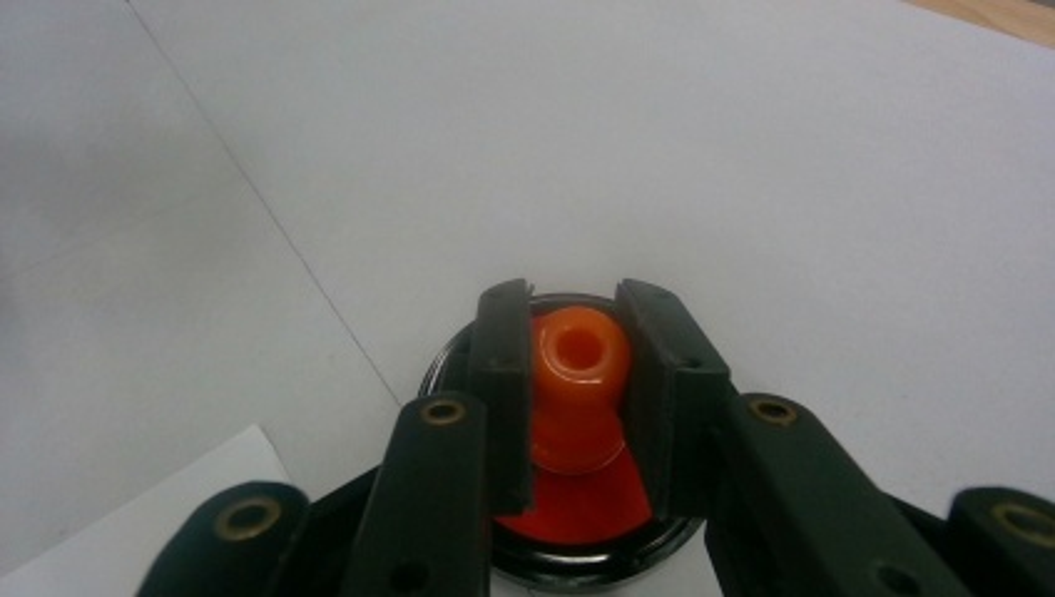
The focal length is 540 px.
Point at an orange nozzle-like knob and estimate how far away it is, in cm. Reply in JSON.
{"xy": [580, 342], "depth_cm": 9.6}
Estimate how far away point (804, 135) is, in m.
0.195
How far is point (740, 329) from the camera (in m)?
0.142
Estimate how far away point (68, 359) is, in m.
0.148
